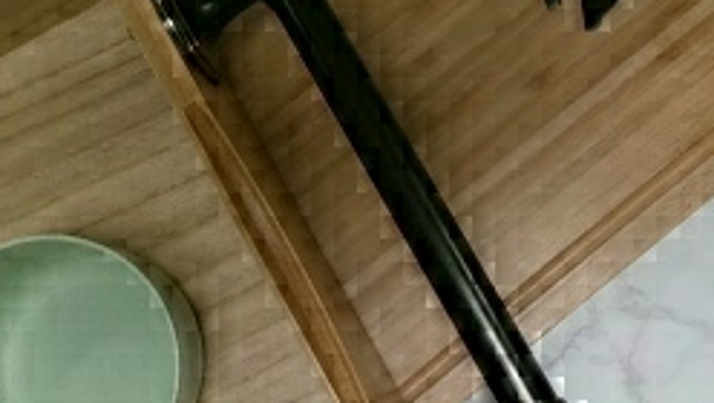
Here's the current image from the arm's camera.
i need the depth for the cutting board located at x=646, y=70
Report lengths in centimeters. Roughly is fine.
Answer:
42
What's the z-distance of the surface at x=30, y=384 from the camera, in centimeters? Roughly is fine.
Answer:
42
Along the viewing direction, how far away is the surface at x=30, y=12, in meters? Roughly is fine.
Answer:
0.42
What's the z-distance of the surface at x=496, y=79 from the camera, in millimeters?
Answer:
431
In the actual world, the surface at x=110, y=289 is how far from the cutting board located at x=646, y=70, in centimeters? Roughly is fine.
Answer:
28
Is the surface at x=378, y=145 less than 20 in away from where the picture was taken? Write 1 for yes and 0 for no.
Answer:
1
